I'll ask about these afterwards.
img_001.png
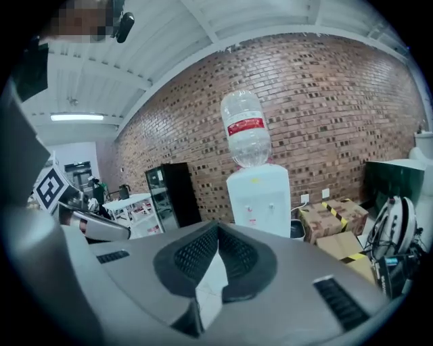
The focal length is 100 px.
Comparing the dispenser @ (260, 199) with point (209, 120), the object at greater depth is point (209, 120).
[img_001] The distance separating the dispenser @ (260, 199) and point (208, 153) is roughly 0.857 metres.
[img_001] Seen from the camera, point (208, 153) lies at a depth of 1.169 metres.
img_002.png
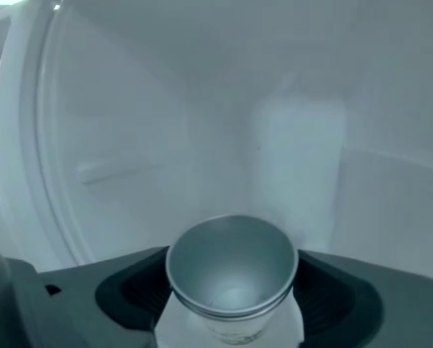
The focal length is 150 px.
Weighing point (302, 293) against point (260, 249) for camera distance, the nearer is point (302, 293).
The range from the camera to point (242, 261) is 0.092 metres.
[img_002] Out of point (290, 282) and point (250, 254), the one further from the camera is point (250, 254).
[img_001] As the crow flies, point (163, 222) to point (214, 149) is 1.095 metres.
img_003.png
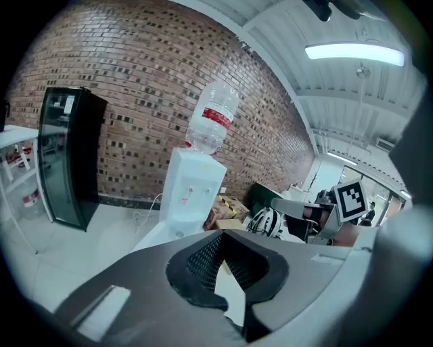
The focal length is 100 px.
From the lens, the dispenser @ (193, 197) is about 0.589 metres away.
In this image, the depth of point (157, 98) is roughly 0.699 metres.
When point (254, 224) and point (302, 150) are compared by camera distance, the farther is point (302, 150).
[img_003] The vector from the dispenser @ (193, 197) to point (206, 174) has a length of 0.161 metres.
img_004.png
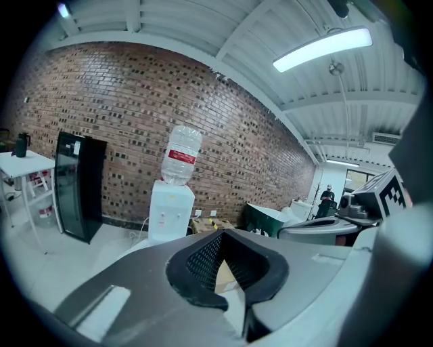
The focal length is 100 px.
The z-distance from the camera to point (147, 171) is 1.021 metres.
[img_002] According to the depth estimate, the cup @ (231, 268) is 0.093 metres from the camera.
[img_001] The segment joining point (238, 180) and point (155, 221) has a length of 1.430 metres.
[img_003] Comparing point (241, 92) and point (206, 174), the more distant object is point (241, 92).
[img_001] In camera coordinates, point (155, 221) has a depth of 1.253 metres.
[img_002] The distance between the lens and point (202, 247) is 0.090 metres.
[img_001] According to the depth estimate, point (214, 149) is 1.134 metres from the camera.
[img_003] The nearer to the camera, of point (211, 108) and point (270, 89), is point (211, 108).
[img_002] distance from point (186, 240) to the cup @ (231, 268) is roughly 0.039 metres
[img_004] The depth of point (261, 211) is 1.310 metres.
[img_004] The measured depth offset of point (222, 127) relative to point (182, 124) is 0.220 metres.
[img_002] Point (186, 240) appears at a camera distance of 0.087 metres.
